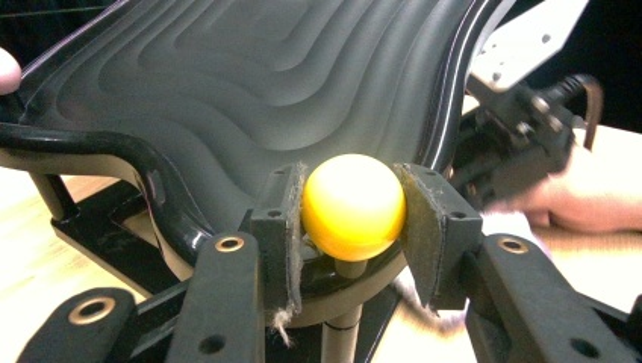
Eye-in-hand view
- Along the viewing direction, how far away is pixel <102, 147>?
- 152 mm.
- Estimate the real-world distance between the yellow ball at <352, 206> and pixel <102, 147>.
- 132 mm.
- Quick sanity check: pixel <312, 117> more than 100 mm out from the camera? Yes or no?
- Yes.
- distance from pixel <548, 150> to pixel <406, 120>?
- 102 mm.
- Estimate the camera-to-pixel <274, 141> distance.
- 173 mm.
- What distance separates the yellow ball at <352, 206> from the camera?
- 80 mm.
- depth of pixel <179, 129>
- 182 mm.
